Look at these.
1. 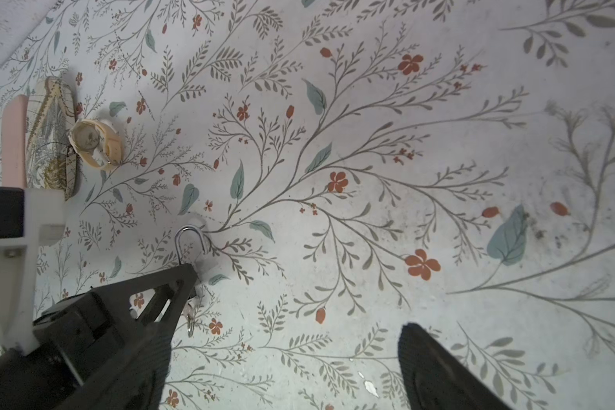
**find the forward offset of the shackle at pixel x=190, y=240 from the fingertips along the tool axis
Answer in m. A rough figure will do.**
around 0.15m

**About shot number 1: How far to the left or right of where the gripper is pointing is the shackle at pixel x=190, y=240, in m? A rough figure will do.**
left 0.09m

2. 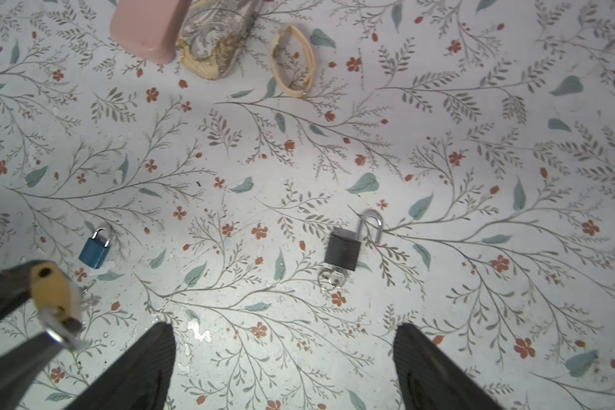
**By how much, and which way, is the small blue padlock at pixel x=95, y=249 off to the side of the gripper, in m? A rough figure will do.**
left 0.21m

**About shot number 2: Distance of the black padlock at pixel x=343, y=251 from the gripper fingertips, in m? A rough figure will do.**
around 0.18m

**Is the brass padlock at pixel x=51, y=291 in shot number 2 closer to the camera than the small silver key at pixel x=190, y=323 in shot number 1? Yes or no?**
yes

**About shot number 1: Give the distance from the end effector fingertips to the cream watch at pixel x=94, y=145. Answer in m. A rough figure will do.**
around 0.35m

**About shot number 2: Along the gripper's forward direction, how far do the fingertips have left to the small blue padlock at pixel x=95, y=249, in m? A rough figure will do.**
around 0.17m

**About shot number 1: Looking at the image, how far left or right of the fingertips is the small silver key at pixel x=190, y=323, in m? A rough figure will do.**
left 0.09m

